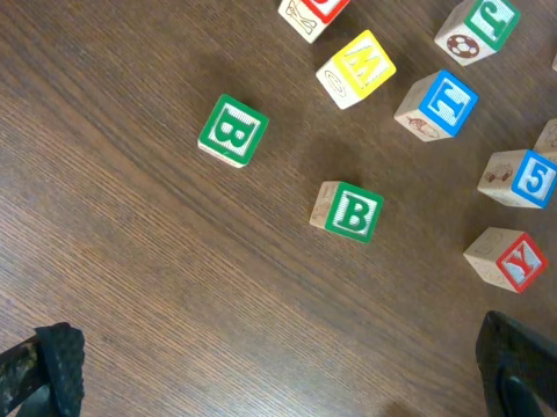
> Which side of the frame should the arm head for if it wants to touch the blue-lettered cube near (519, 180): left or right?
right
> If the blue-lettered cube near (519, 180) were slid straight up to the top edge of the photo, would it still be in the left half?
no
